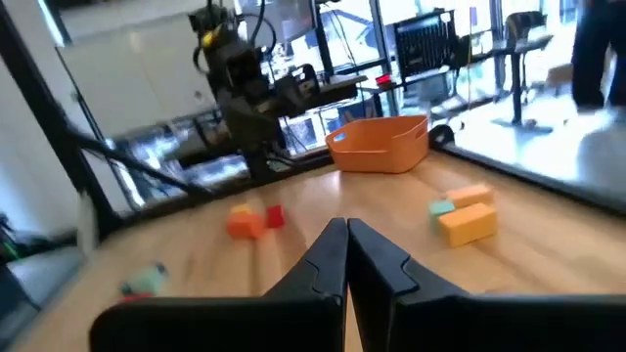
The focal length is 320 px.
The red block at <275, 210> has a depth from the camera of 56.7 centimeters.
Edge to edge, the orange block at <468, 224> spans 3.8 centimeters.
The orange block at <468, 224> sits 36.4 centimeters from the camera.
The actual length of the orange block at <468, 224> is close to 6.4 centimeters.
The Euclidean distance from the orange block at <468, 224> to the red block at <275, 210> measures 32.1 centimeters.
